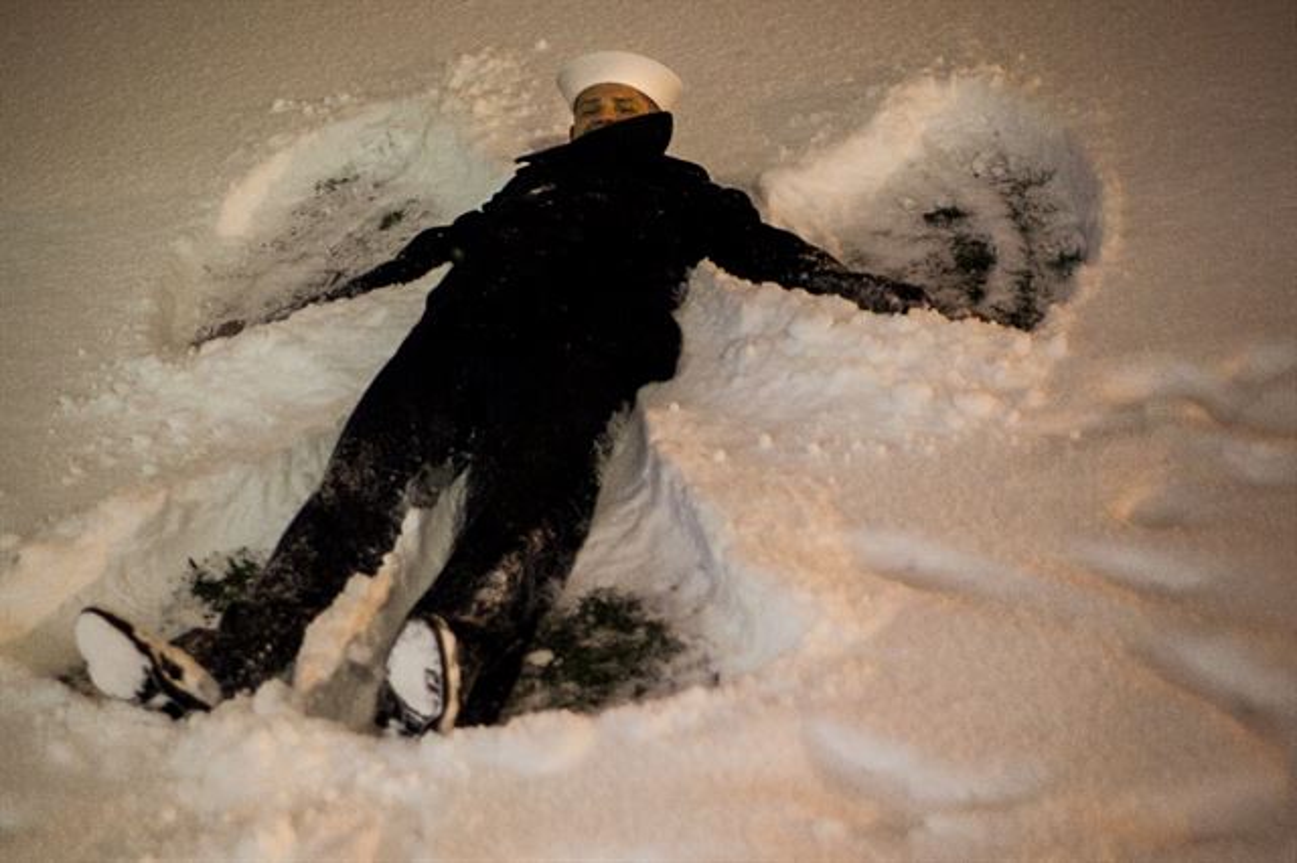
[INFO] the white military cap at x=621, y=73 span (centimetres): 28.4
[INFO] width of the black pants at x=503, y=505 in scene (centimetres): 52.1
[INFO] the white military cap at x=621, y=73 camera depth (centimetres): 395.9
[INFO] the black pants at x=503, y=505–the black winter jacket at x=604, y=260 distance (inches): 25.1
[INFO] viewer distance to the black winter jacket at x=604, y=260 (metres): 3.568
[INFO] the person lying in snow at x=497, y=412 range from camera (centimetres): 332.5
